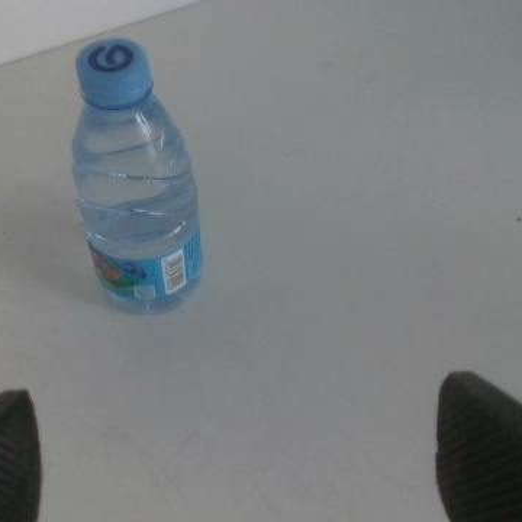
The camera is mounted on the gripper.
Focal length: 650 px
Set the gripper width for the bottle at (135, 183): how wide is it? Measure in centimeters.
5.9 cm

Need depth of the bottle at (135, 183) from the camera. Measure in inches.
12.1 in

